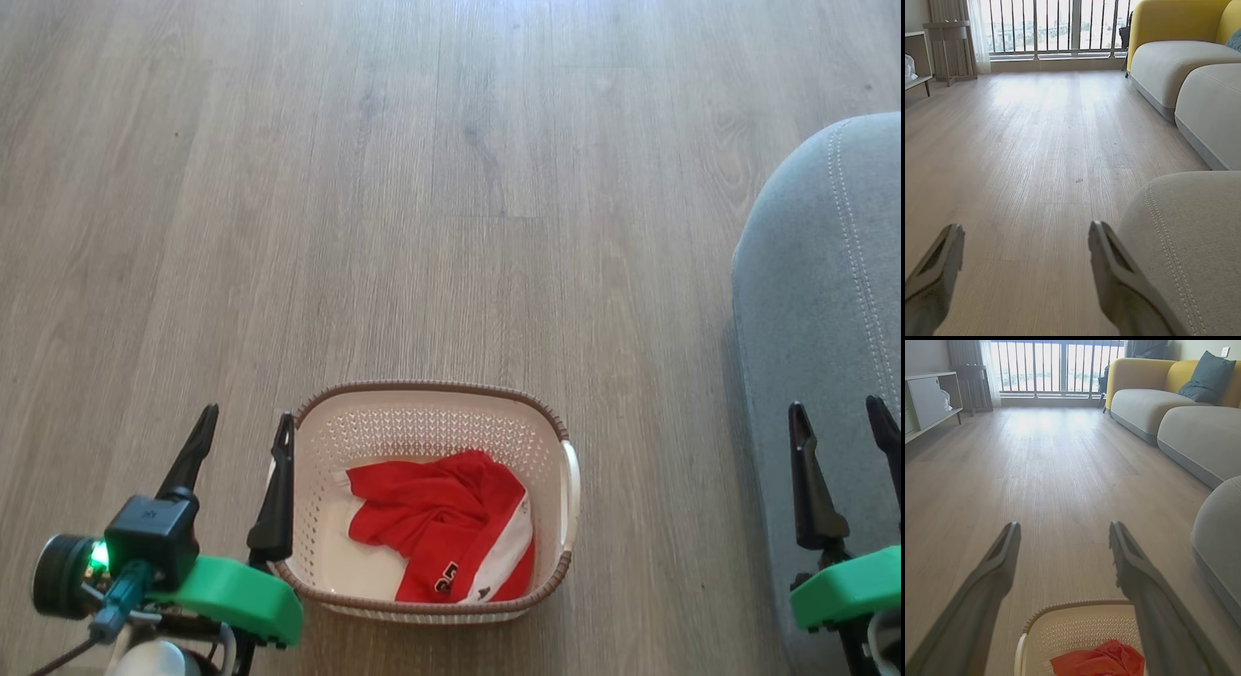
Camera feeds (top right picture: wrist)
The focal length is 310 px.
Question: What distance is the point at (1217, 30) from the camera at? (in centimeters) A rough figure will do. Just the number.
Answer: 251

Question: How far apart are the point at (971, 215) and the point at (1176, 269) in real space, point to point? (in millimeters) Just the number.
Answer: 779

